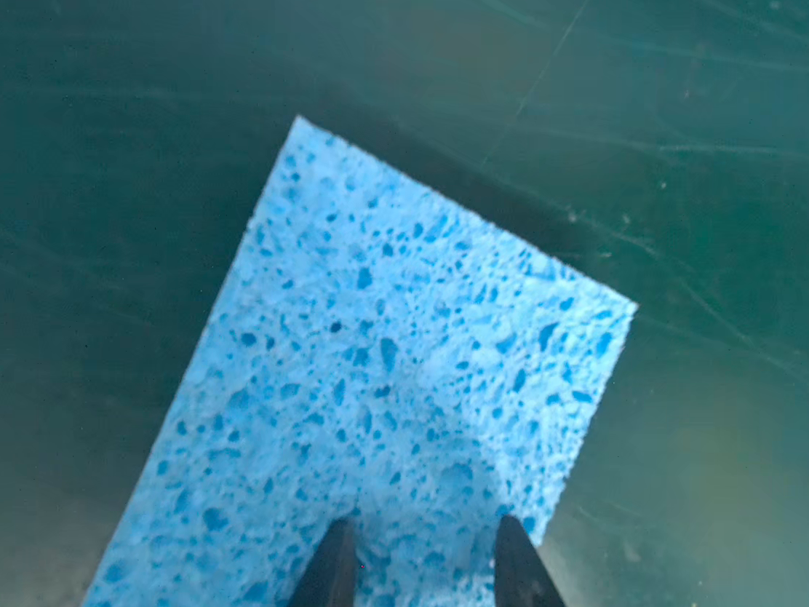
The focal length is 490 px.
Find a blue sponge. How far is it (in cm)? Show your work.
Position in the image: (393, 388)
Endpoints: (181, 383), (538, 540)
Span in the image = sqrt((538 - 181)^2 + (540 - 383)^2) = 390 px
Actual span ≈ 7.3 cm
Distance from the camera = focal length * actual span / span in the image = 490 * 7.3 / 390 = 9.2 cm
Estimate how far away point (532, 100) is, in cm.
11.1
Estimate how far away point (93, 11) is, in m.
0.087
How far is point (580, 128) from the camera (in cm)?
11.5
